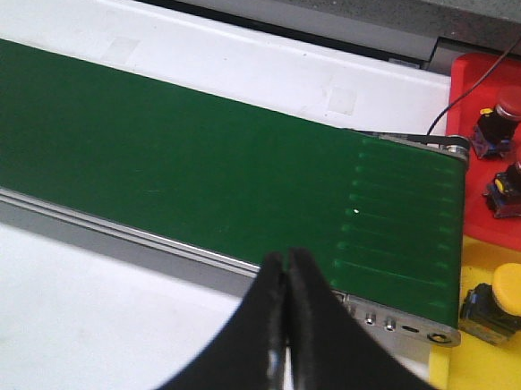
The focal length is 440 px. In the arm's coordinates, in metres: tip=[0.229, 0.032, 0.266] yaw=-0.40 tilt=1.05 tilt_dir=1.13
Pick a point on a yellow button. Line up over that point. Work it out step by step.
Yellow button: at (511, 296)
Where the gripper would land: below the image
Offset right in the image ≈ 0.159 m
Offset up in the image ≈ 0.071 m
Image right, in the arm's axes = (cos(yaw), sin(yaw)) = (cos(-0.40), sin(-0.40)) = (0.921, -0.389)
Image up, in the arm's axes = (-sin(yaw), cos(yaw)) = (0.389, 0.921)
Move = offset right * image right + offset up * image up = 0.159 * (0.921, -0.389) + 0.071 * (0.389, 0.921) = (0.174, 0.004) m
New position = tip + move = (0.229, 0.032) + (0.174, 0.004) = (0.403, 0.036) m
Distance to move = sqrt(0.174^2 + 0.004^2) = 0.174 m
Lined up to begin with (within 0.02 m)? 0.174 >= 0.02, so no
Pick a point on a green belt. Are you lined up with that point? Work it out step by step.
Green belt: at (224, 167)
Where the gripper would land: below the image
Offset right in the image ≈ -0.043 m
Offset up in the image ≈ 0.178 m
Image right, in the arm's axes = (cos(yaw), sin(yaw)) = (cos(-0.40), sin(-0.40)) = (0.921, -0.389)
Image up, in the arm's axes = (-sin(yaw), cos(yaw)) = (0.389, 0.921)
Move = offset right * image right + offset up * image up = -0.043 * (0.921, -0.389) + 0.178 * (0.389, 0.921) = (0.030, 0.181) m
New position = tip + move = (0.229, 0.032) + (0.030, 0.181) = (0.259, 0.213) m
Distance to move = sqrt(0.030^2 + 0.181^2) = 0.183 m
Lined up (within 0.02 m)? 0.183 >= 0.02, so no
